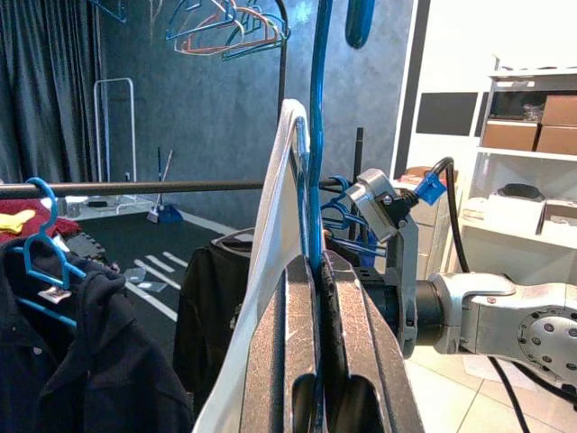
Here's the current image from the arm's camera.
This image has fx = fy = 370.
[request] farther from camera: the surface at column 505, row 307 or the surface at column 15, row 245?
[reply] Measured from the camera, the farther of the surface at column 505, row 307 and the surface at column 15, row 245 is the surface at column 15, row 245.
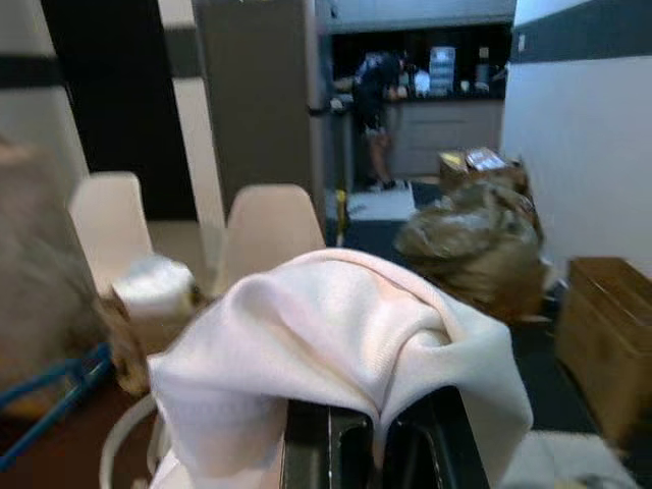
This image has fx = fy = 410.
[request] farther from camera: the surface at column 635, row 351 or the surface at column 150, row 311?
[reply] Measured from the camera, the farther of the surface at column 635, row 351 and the surface at column 150, row 311 is the surface at column 635, row 351.
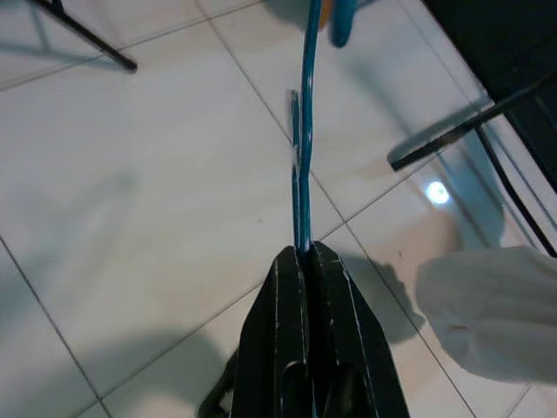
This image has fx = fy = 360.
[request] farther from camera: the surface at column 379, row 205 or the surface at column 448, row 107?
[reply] Measured from the camera, the farther of the surface at column 379, row 205 and the surface at column 448, row 107 is the surface at column 448, row 107.
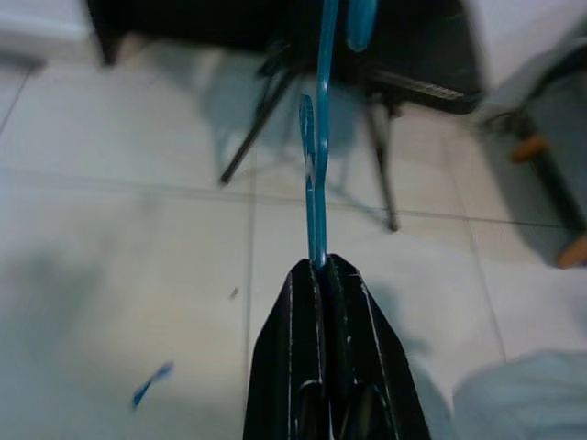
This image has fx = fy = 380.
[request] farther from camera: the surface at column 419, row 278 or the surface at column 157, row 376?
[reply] Measured from the camera, the farther of the surface at column 419, row 278 and the surface at column 157, row 376 is the surface at column 419, row 278.
